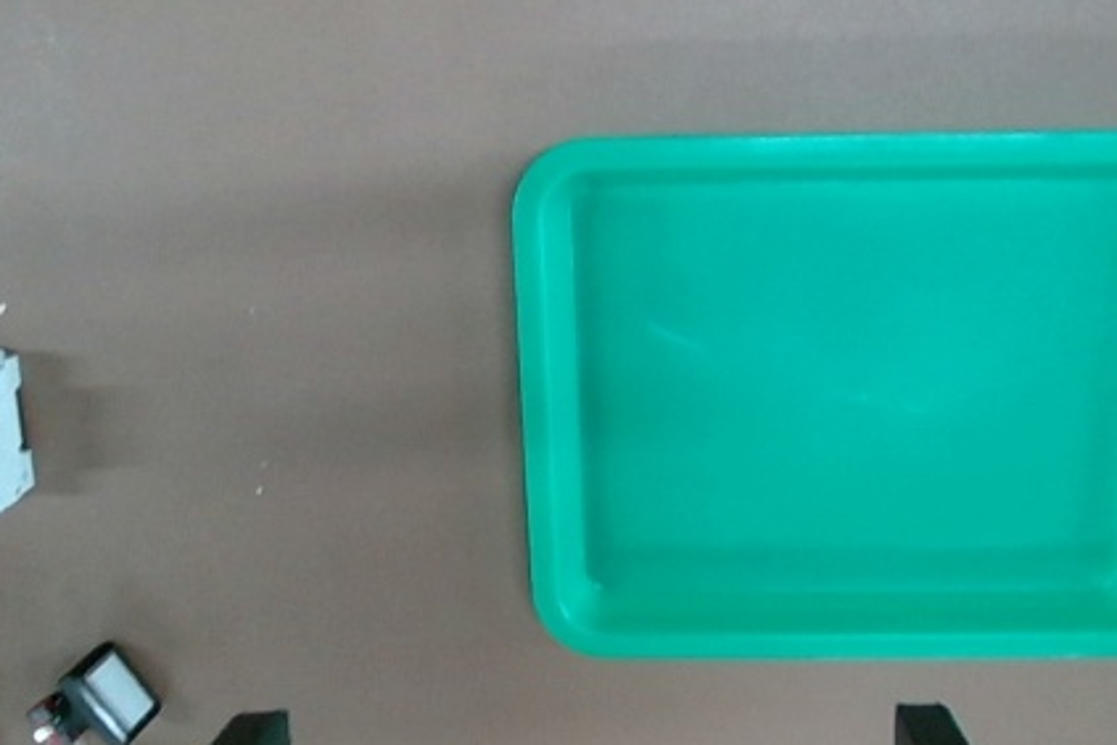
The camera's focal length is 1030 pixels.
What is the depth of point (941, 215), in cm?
49.0
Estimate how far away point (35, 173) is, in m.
0.500
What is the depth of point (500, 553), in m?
0.544
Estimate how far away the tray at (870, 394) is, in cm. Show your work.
Real size ≈ 25.9 cm
Opposite edges: (878, 136), (878, 656)
Size in the image = 656 − 136 = 520 px
Distance = focal length × real size / size in the image = 1030 × 25.9 / 520 = 51.3 cm
